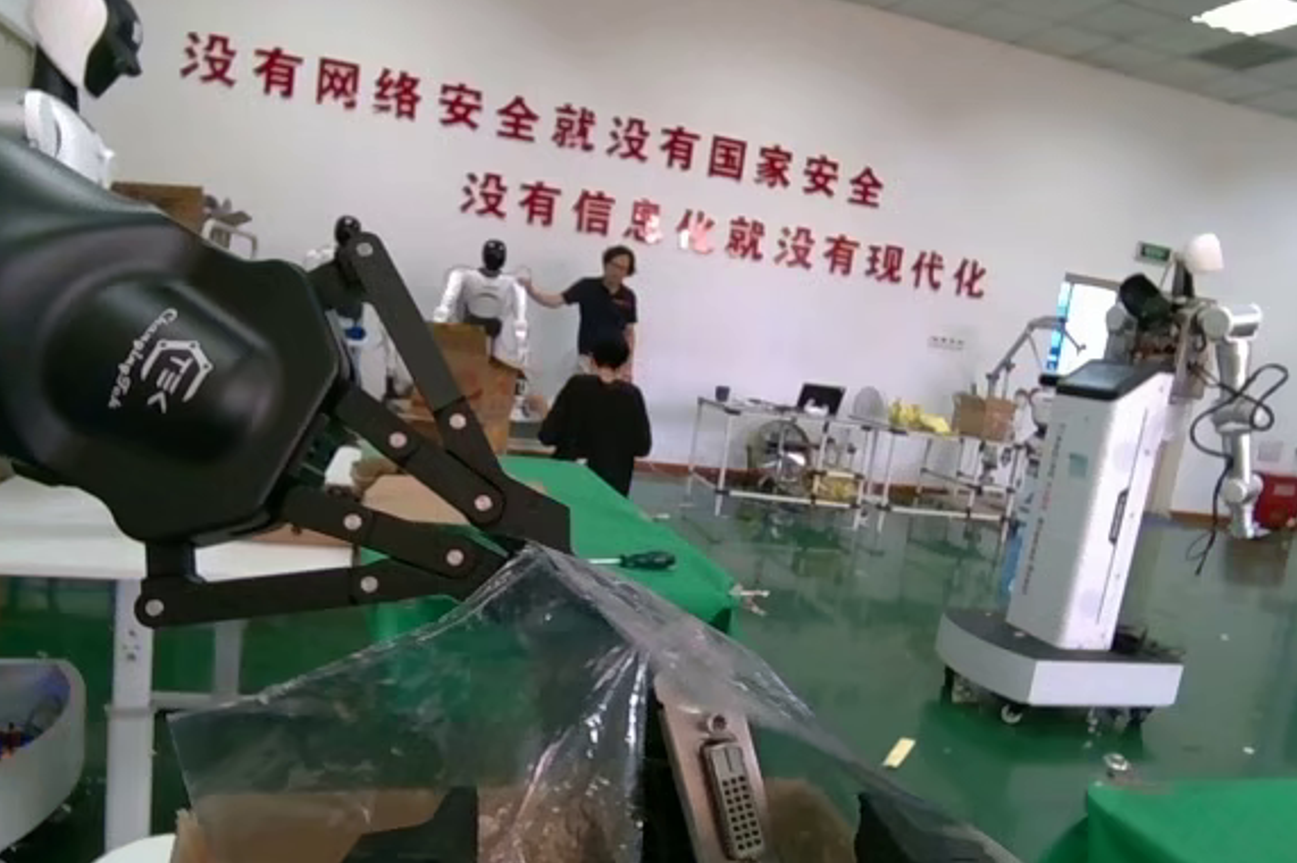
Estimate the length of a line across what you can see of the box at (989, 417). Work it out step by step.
Physical size ≈ 34.8 cm
Endpoints: (955, 414), (1011, 420)
Size in pixels = √((1011 − 955)² + (420 − 414)²) = 56 px
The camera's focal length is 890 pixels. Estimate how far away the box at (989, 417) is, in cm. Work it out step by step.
Depth = focal length × physical size ÷ size in pixels = 890 × 34.8 ÷ 56 = 553.1 cm
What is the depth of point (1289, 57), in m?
5.41
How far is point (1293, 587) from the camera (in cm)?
520.0
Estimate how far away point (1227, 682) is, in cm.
351.7
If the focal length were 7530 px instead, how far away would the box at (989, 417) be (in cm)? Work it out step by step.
Depth = focal length × physical size ÷ size in pixels = 7530 × 34.8 ÷ 56 = 4679.4 cm
